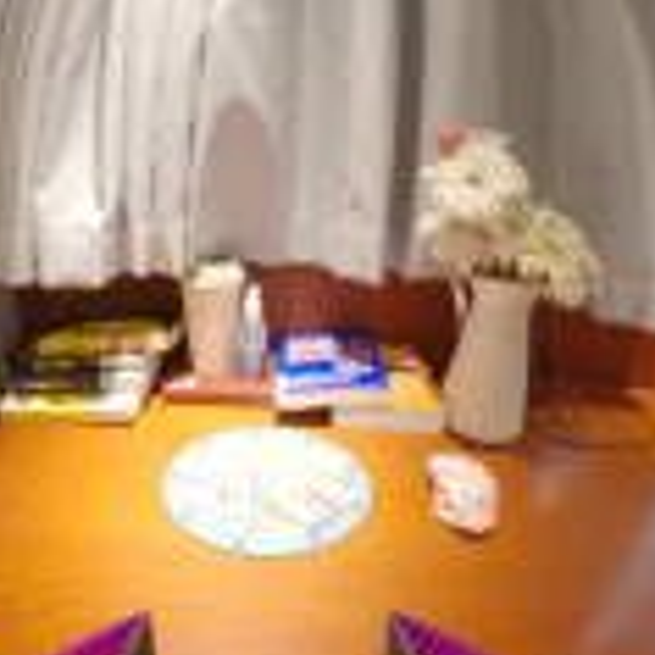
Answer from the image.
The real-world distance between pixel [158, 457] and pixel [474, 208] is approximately 17.5 inches.
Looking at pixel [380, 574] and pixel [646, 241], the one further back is pixel [646, 241].
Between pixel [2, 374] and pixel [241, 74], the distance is 21.6 inches.
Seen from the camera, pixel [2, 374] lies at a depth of 24.4 inches.
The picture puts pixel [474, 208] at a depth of 18.7 inches.
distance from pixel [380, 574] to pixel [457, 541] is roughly 3.7 inches
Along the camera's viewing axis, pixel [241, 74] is 21.1 inches out.
